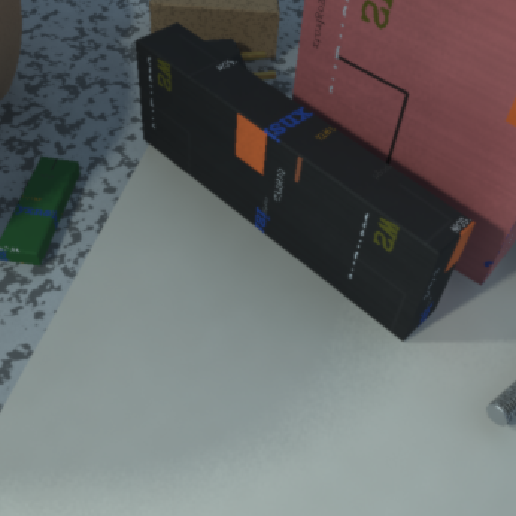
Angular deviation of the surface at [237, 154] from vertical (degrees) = 0°
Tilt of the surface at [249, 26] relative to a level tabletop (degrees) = 90°
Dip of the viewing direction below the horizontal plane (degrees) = 50°
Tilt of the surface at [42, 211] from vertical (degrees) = 90°
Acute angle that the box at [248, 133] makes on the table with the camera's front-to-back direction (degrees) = 50°
